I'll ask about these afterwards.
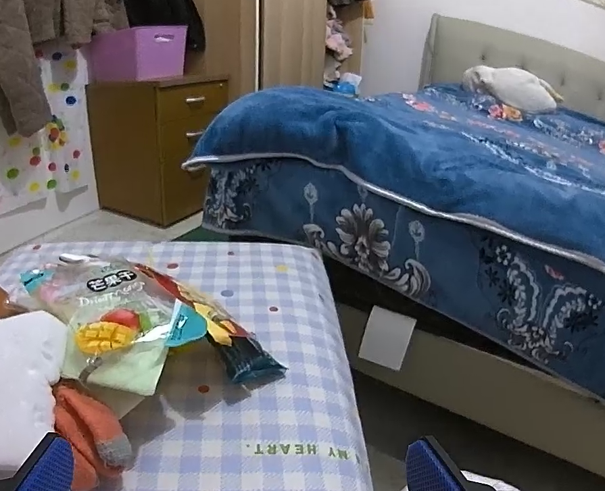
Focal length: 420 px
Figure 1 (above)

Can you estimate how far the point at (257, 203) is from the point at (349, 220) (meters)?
0.173 meters

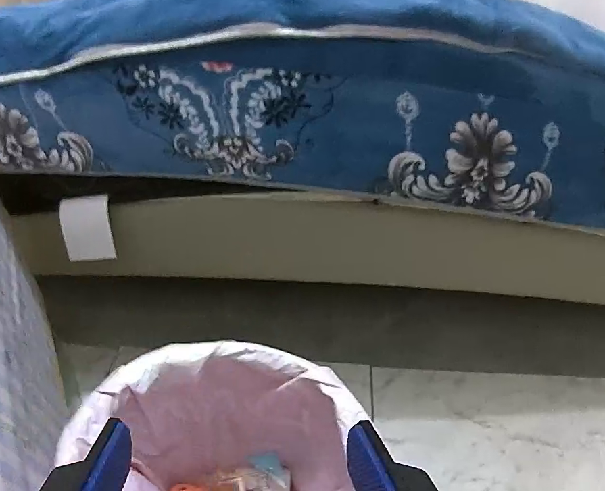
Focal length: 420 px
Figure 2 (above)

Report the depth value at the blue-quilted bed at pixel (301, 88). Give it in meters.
0.427 meters

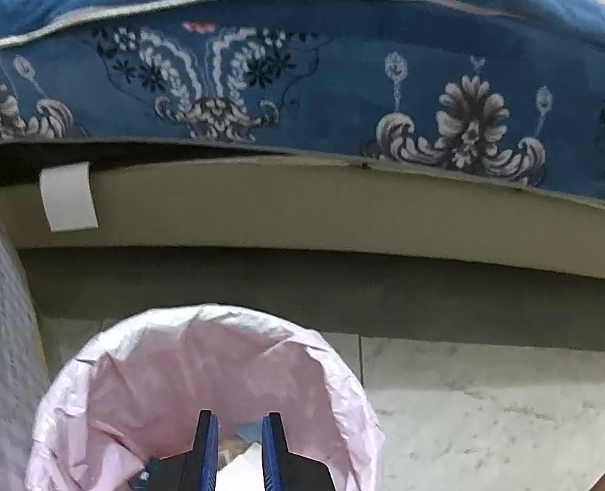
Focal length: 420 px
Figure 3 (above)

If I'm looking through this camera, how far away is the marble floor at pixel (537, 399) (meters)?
0.613 meters

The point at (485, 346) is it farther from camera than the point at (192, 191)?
yes

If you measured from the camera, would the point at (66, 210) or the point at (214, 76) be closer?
the point at (214, 76)

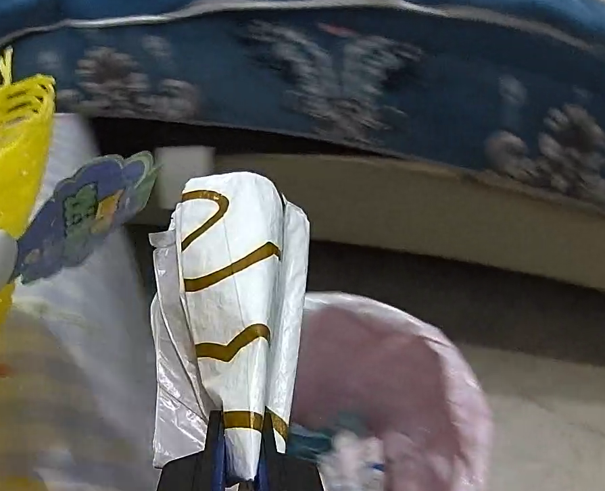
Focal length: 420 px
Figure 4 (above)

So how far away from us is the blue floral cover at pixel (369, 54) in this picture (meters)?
0.432 meters

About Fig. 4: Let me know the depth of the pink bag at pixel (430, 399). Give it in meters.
0.356 meters

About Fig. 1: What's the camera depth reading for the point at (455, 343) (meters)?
0.655 meters

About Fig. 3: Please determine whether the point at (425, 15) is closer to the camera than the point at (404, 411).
yes

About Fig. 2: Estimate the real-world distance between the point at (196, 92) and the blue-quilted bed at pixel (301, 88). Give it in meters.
0.113 meters

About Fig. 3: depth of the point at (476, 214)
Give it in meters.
0.580 meters

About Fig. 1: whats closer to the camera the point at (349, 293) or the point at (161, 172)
the point at (349, 293)

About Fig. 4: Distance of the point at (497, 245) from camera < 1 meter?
yes

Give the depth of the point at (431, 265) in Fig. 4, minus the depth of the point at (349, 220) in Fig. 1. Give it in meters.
0.157 meters

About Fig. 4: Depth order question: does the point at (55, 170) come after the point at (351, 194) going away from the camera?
no

